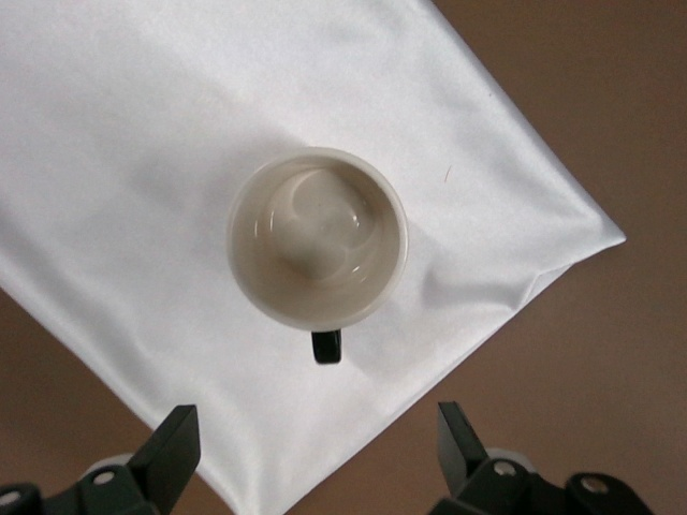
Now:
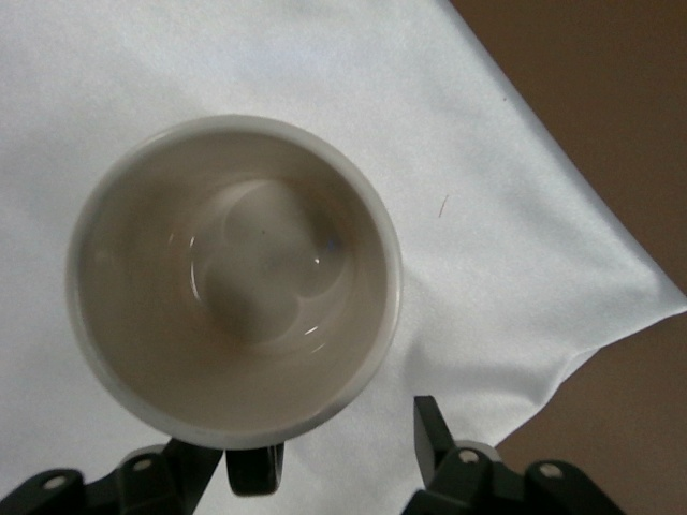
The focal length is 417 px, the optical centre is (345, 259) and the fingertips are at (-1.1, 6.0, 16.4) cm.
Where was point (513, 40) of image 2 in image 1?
[498, 47]
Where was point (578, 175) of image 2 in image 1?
[545, 147]
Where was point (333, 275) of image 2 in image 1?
[368, 232]
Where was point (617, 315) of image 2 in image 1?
[571, 246]
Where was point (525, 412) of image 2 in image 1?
[505, 315]
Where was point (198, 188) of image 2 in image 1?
[277, 181]
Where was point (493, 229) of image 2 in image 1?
[483, 188]
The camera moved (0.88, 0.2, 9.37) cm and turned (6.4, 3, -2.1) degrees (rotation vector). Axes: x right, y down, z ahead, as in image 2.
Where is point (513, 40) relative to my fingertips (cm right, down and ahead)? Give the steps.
Match in image 1: (498, 47)
Lens distortion: small
Corrected for the turn = (498, 47) rotated by (-6.4, -3, 2.1) degrees = (473, 111)
Shift in y = 111 - 40 = 71 px
Pixels from centre = 111 - 259 = -148 px
Depth = (focal length × move down - pixels from centre × move ahead) / shift = (417 × 0.2 - (-148) × 9.37) / 71 = (83.4 - (-1386.76)) / 71 = 1470.16 / 71 = 20.7 cm
Right of the camera = (x - centre x) × depth / focal length = (513 - 345) × 20.7 / 417 = 8.3 cm
Down from the camera = (y - centre y) × depth / focal length = (40 - 259) × 20.7 / 417 = -10.9 cm
From the fingertips = (right, down, depth) - fingertips = (8.3, -10.9, 20.7) - (-1.1, 6.0, 16.4) = (9.4, -16.9, 4.3) cm
Is that point where the fingertips would close? no
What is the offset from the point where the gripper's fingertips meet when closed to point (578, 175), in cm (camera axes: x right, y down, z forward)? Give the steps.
Match in image 1: (545, 147)
Lens distortion: small
Corrected for the turn = (545, 147) rotated by (-6.4, -3, 2.1) degrees = (518, 204)
Shift in x = 518 - 578 = -60 px
Pixels from centre = 518 - 345 = 173 px
Depth = (focal length × move right - pixels from centre × move ahead) / shift = (417 × 0.88 - 173 × 9.37) / (-60) = (366.96 - 1621.01) / (-60) = -1254.05 / (-60) = 20.9 cm
Right of the camera = (x - centre x) × depth / focal length = (578 - 345) × 20.9 / 417 = 11.7 cm
Down from the camera = (y - centre y) × depth / focal length = (175 - 259) × 20.9 / 417 = -4.2 cm
From the fingertips = (right, down, depth) - fingertips = (11.7, -4.2, 20.9) - (-1.1, 6.0, 16.4) = (12.8, -10.2, 4.5) cm
Is that point where the fingertips would close? no
